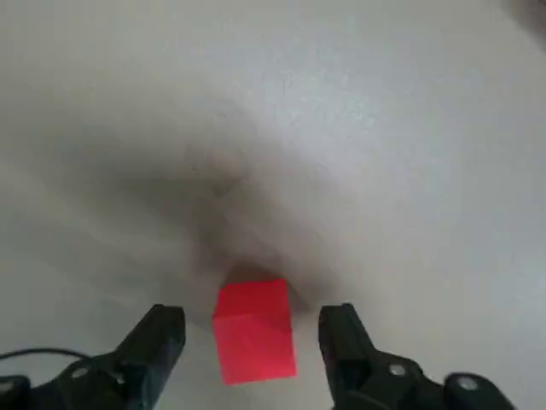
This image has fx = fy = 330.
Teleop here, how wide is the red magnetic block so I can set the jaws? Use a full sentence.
The width across the red magnetic block works out to 3.4 cm.
